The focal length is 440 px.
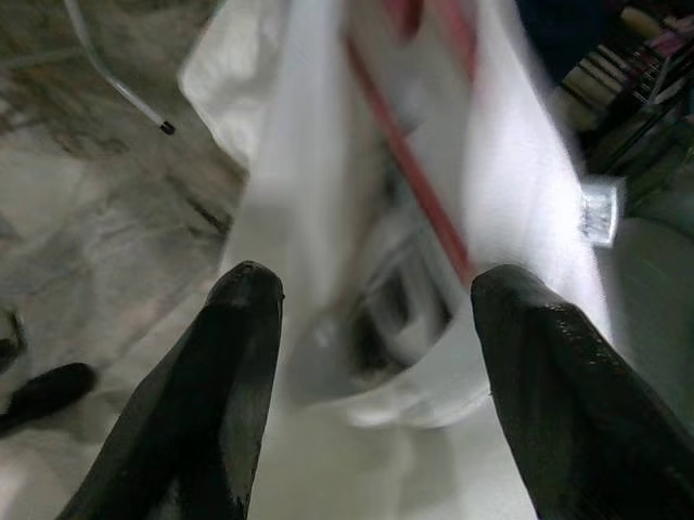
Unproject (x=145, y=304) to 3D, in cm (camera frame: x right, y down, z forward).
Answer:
(-39.7, 10.0, 86.4)

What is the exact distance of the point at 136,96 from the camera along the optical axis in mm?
1081

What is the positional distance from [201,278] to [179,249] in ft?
0.270

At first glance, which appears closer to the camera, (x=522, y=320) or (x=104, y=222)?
(x=522, y=320)

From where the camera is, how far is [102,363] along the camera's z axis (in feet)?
2.616

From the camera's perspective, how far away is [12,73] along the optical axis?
101.3 centimetres

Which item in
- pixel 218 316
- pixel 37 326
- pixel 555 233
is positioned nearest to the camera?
pixel 218 316

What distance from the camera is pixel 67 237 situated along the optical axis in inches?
34.48

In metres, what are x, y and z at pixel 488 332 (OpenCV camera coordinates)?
(0.030, 0.016, 0.091)

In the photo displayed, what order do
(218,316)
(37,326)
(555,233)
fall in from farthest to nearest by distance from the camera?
(37,326) > (555,233) > (218,316)

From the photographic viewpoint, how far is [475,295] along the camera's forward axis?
0.310 feet

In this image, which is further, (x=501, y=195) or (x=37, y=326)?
(x=37, y=326)

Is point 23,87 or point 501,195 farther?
point 23,87

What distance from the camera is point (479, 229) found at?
10.6cm

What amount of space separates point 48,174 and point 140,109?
275mm

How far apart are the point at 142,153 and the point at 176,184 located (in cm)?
11.2

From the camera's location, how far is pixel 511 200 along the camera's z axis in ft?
0.335

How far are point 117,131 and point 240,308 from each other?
1.123m

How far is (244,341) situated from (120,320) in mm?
884

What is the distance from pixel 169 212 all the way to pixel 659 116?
1111mm

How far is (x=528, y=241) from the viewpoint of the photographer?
98mm

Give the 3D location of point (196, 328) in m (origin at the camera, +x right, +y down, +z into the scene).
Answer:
(-0.025, 0.012, 0.072)

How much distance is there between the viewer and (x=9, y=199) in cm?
87.4
